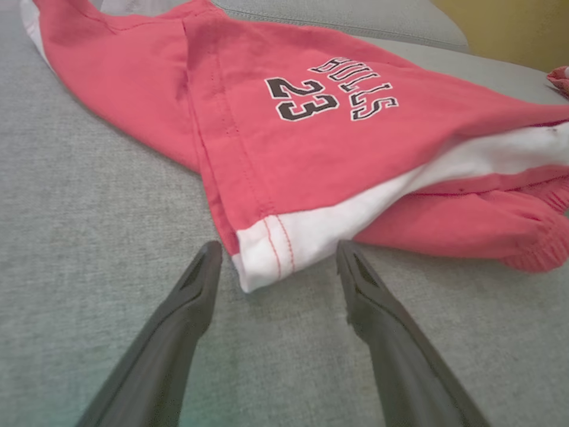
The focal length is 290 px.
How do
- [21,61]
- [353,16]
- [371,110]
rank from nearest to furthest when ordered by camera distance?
[371,110]
[21,61]
[353,16]

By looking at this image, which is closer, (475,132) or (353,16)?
(475,132)

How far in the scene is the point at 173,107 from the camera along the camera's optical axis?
14.1cm

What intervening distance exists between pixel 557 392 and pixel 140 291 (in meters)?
0.171

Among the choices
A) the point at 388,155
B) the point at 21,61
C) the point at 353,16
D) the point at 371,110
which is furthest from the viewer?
the point at 353,16

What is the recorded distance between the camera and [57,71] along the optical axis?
14.7cm

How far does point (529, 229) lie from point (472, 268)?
0.030 metres

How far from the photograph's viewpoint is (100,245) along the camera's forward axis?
0.339ft

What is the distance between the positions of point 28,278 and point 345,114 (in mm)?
144

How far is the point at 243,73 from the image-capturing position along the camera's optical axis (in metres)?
0.156

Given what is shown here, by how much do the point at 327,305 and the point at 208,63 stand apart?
0.440 feet

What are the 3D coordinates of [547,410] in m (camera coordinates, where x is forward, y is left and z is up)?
(0.108, -0.105, -0.079)

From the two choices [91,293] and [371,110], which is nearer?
[91,293]

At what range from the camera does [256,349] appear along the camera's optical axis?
95 millimetres

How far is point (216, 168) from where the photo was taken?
0.123 m

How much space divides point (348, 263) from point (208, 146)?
8.0 centimetres

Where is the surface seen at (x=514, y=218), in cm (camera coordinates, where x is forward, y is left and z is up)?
(11.6, -9.3, -0.2)

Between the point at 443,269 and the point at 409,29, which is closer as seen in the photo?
the point at 443,269

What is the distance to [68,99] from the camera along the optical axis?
147 millimetres

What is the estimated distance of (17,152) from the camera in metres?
0.120

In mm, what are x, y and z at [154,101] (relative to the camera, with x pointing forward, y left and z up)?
(141, 63, 55)

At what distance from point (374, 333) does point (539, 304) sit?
0.114 m

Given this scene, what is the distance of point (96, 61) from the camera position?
0.494 feet
